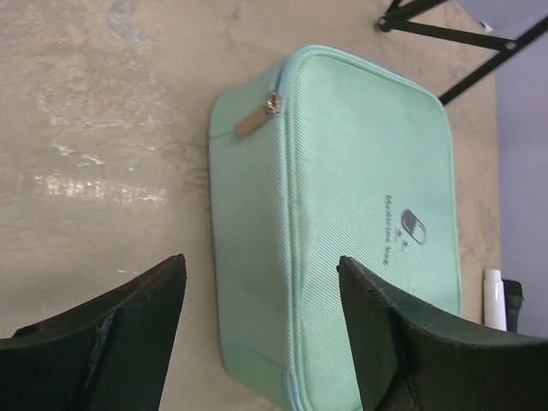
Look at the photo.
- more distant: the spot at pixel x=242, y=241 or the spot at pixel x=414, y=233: the spot at pixel x=414, y=233
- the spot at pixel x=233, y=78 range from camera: 28 cm
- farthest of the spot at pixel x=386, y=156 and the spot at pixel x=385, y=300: the spot at pixel x=386, y=156
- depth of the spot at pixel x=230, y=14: 28 cm
